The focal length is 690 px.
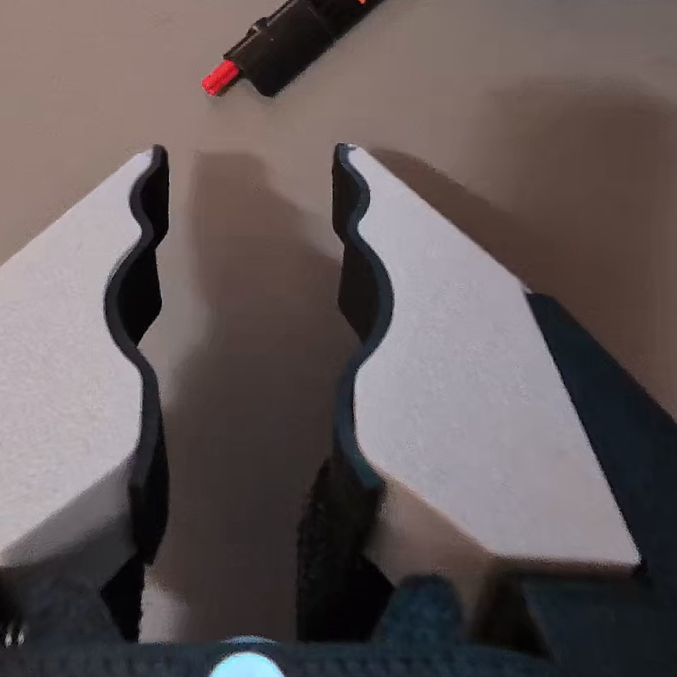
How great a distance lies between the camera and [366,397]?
0.266 feet

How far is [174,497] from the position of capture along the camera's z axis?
0.162 metres

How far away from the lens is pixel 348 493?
3.06 inches

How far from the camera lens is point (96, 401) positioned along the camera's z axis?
0.252 feet

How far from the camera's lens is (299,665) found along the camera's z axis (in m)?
0.056

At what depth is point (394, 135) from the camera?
0.570 ft

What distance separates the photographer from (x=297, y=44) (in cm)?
16.4

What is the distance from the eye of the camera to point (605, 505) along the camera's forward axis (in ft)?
0.243

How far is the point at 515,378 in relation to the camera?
8.6cm
